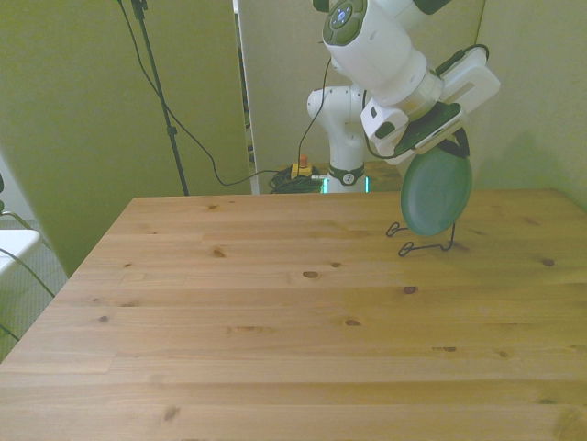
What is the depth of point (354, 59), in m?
0.439
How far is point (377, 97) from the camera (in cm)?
50.3
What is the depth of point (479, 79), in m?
0.502
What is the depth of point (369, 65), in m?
0.443
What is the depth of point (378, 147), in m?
0.573
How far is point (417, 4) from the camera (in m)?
0.460
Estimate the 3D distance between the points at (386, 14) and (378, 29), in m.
0.026
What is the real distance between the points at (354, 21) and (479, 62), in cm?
19.7
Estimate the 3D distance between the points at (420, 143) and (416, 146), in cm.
0.7
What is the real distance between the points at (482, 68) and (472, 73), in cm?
1.4
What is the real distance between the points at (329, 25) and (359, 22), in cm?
4.7
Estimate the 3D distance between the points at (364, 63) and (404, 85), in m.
0.069
